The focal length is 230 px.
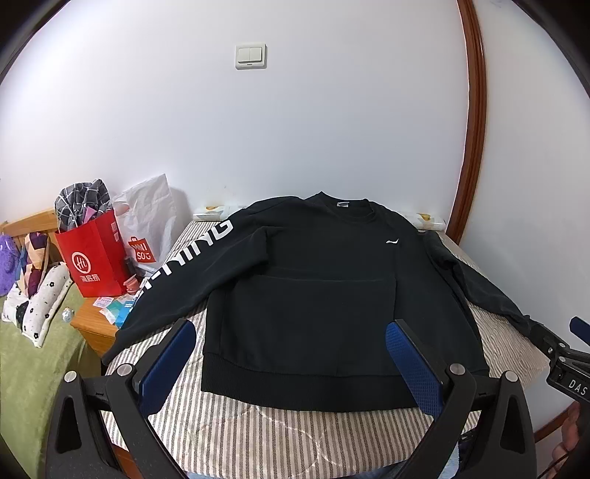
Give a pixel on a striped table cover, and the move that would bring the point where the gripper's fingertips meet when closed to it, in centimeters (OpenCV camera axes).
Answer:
(266, 435), offset (-3.0, 18.3, 7.1)

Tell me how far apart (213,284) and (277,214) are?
272 millimetres

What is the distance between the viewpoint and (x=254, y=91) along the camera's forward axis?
487mm

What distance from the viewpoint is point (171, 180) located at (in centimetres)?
60.2

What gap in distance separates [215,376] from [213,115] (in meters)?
0.61

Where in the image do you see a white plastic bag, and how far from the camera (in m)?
(148, 225), 0.532 m

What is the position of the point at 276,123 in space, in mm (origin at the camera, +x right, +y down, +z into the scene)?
(-43, -351, 539)

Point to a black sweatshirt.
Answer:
[317, 295]

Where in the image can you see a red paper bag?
[92, 258]

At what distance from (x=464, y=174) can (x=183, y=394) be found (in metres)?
0.95

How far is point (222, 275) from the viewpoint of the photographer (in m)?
0.41

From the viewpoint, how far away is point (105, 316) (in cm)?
48.1

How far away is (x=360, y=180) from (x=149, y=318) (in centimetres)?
63.7

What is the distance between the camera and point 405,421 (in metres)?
0.20

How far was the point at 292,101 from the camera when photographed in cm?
50.7

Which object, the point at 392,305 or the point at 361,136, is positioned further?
the point at 361,136

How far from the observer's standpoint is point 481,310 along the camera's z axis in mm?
367

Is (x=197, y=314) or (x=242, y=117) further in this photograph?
(x=242, y=117)

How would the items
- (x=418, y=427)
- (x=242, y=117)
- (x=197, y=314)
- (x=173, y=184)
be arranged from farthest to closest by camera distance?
(x=173, y=184) > (x=242, y=117) > (x=197, y=314) > (x=418, y=427)

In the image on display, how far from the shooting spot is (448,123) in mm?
507

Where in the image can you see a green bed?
(22, 361)

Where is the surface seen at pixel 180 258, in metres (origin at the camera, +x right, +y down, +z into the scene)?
(-0.253, 0.014, 0.471)
